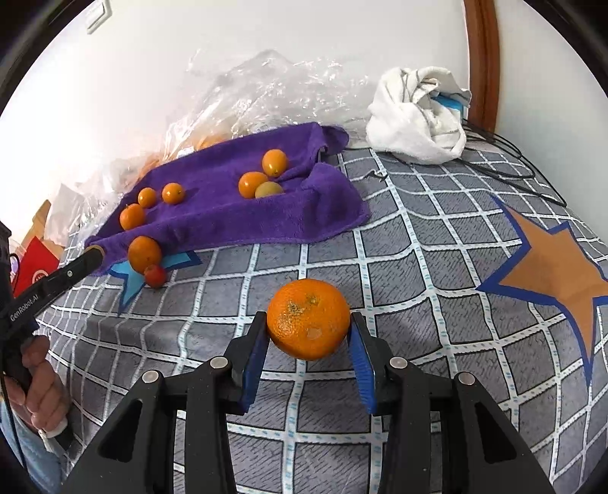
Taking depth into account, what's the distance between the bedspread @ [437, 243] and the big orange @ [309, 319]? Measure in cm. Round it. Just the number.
12
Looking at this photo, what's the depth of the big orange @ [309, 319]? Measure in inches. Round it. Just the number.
4
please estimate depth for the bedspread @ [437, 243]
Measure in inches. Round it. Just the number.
6
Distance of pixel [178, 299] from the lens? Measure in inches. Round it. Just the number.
7
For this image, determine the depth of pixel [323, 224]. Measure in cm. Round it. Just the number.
18
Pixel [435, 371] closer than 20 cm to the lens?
yes
